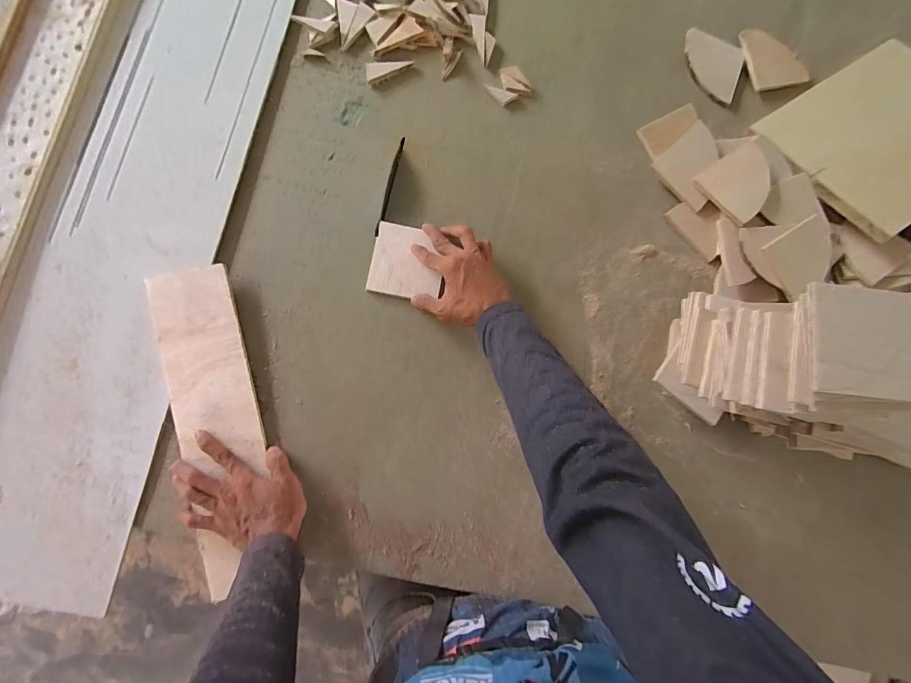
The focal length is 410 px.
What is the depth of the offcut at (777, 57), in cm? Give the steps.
Endpoints: (756, 28), (774, 90)
Actual span ≈ 10.3 cm
Span in the image = √((774 - 756)² + (90 - 28)²) = 65 px
Distance from the camera = focal length × actual span / span in the image = 410 × 10.3 / 65 = 65.0 cm
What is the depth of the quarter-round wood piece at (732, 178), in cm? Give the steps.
Endpoints: (705, 196), (763, 153)
Actual span ≈ 10.5 cm
Span in the image = √((763 - 705)² + (196 - 153)²) = 72 px
Distance from the camera = focal length × actual span / span in the image = 410 × 10.5 / 72 = 59.8 cm
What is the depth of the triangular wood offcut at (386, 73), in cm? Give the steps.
Endpoints: (365, 68), (413, 67)
Actual span ≈ 7.2 cm
Span in the image = √((413 - 365)² + (68 - 67)²) = 48 px
Distance from the camera = focal length × actual span / span in the image = 410 × 7.2 / 48 = 61.5 cm
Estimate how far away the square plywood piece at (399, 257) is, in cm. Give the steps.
Endpoints: (403, 225), (403, 298)
Actual span ≈ 10.3 cm
Span in the image = 298 - 225 = 73 px
Distance from the camera = focal length × actual span / span in the image = 410 × 10.3 / 73 = 57.8 cm
